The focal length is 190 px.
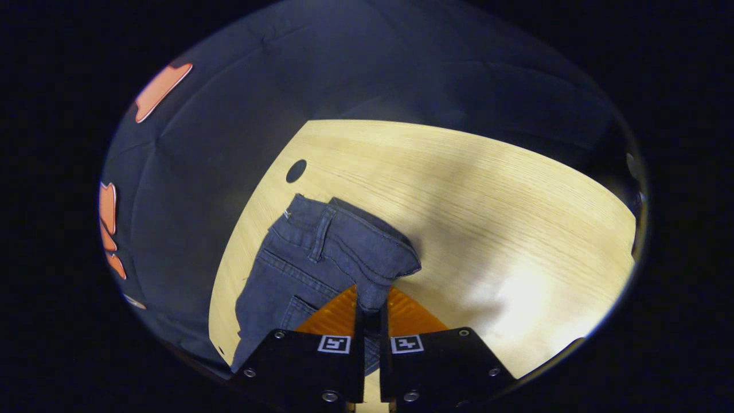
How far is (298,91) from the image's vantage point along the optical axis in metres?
0.324

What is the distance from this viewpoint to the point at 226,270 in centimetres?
33.8

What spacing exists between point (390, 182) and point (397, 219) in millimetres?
54

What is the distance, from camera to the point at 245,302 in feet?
0.672

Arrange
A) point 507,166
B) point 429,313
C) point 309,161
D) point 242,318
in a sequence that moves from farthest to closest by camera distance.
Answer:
point 309,161
point 242,318
point 507,166
point 429,313

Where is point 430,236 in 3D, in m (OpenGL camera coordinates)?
(0.055, -0.026, -0.155)

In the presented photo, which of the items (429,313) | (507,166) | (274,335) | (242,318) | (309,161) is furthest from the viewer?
(309,161)

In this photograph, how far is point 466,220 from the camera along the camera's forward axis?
0.144 metres

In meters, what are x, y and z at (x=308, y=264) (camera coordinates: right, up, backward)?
(-0.066, -0.067, -0.190)

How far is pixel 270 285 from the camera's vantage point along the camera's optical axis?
7.88 inches

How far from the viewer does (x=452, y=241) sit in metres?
0.143

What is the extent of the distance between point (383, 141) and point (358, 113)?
12.71 inches

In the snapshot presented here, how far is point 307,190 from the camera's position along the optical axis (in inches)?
10.96

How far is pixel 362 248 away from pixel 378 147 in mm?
160

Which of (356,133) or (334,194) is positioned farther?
(356,133)

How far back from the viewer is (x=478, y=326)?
3.84 inches

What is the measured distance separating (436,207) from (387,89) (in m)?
0.491

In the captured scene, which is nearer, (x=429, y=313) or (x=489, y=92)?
(x=429, y=313)

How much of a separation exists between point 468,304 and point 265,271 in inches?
9.69

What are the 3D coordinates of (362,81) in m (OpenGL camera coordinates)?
(-0.017, 0.421, -0.403)

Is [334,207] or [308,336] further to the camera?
[334,207]

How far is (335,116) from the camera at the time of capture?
444 millimetres

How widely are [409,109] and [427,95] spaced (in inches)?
3.35
